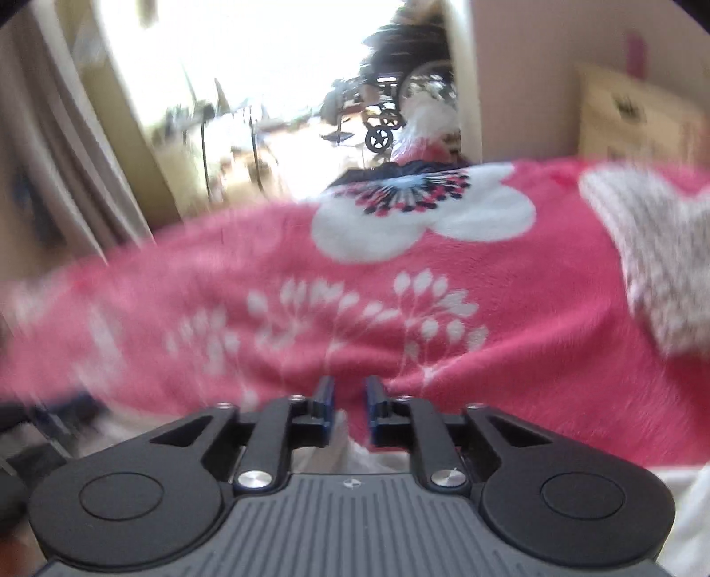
> Estimate the distance from the camera to pixel (289, 343).
193 mm
> Estimate the distance from the camera to pixel (121, 173).
1171 mm
> Estimate the distance from the camera to pixel (338, 211).
284 mm
> Estimate the distance from the camera to pixel (280, 48).
2068 mm
